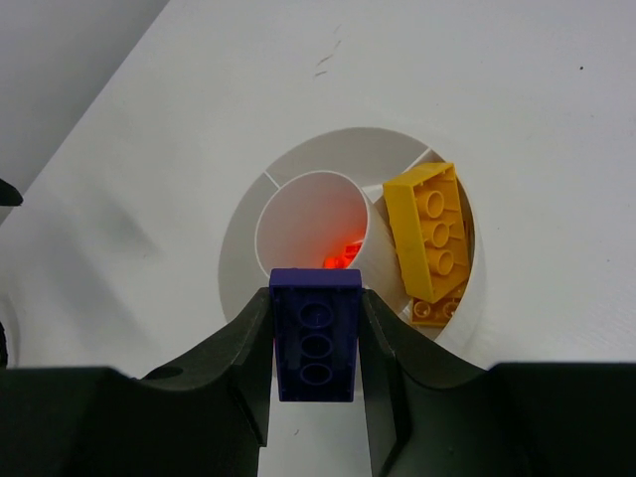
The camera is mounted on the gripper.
- Which has the larger depth value, point (368, 84) or point (567, 189)?
- point (368, 84)
- Range to point (61, 356) (centimetres)?
- approx. 40.4 cm
- So how far away from us is point (387, 29) in this picture (centimetres)?
- approx. 37.6 cm
- Please determine how far apart point (368, 84) and point (387, 29) are. Give it in centimetres.
- approx. 6.6 cm
